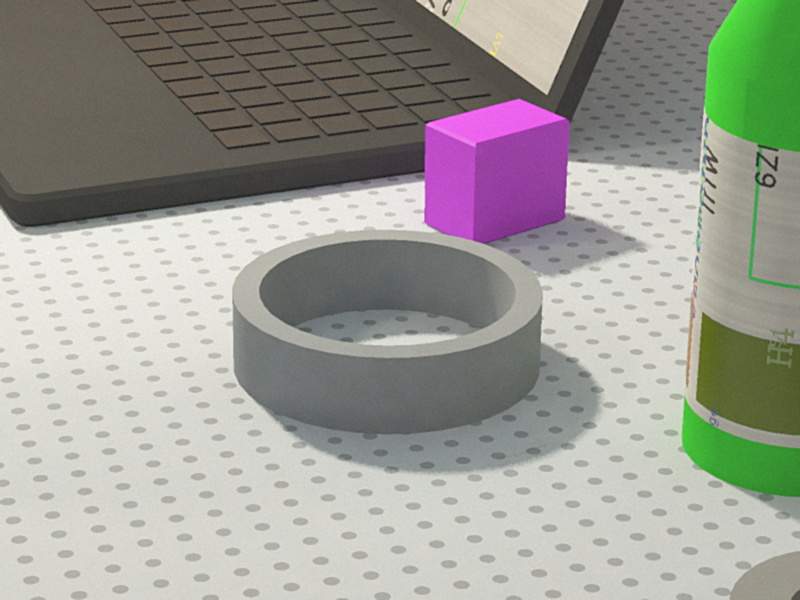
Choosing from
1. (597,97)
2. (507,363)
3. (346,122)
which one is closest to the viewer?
(507,363)

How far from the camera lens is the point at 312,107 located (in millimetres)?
870

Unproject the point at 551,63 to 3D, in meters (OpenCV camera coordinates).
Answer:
(0.056, -0.087, 0.865)

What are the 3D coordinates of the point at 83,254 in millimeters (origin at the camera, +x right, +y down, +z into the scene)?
(-104, -15, 776)

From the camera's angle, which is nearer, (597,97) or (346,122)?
(346,122)

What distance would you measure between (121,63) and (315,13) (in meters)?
0.097

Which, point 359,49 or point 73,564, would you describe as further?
point 359,49

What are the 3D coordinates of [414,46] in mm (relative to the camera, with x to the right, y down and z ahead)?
(6, -101, 936)

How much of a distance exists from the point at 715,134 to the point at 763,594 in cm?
12.7

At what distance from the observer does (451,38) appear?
0.934 metres

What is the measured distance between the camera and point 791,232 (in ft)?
1.977

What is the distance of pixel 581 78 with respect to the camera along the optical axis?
0.855m

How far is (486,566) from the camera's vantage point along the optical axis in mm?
598

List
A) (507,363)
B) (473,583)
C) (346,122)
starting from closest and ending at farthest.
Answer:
(473,583), (507,363), (346,122)

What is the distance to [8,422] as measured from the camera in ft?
2.187

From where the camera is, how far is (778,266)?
1.993 feet

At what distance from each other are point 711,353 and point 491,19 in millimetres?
308

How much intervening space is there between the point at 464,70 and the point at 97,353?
0.258 m

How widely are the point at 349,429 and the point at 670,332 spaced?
0.392 feet

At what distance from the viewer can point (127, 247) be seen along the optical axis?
78.2 cm

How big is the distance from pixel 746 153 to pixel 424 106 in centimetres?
28.4

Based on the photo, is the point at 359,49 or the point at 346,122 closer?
the point at 346,122

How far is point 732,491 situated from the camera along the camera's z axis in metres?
0.636
